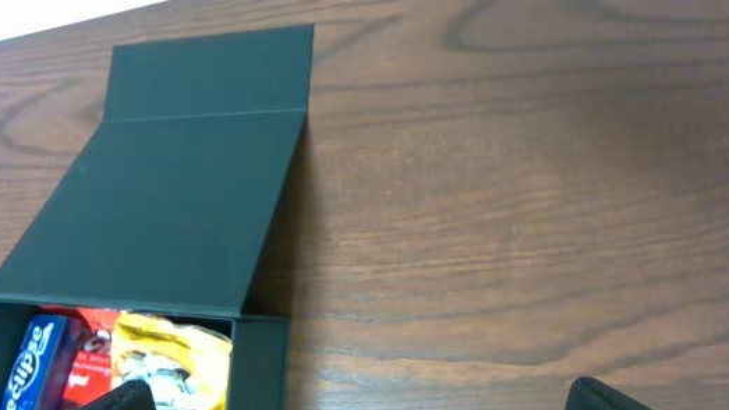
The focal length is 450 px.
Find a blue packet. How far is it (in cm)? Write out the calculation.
Position in the image: (38, 378)
Opposite edges: (14, 362), (65, 382)
Apparent size = √((65 − 14)² + (382 − 362)²) = 55 px
Actual size ≈ 4.0 cm
Depth = focal length × actual size ÷ apparent size = 450 × 4.0 ÷ 55 = 32.7 cm
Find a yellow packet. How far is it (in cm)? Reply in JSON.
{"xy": [173, 356], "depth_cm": 28.7}
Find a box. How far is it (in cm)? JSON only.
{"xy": [142, 239], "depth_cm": 31.5}
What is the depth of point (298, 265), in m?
0.35
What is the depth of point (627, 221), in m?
0.30
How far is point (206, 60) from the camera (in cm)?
39.7
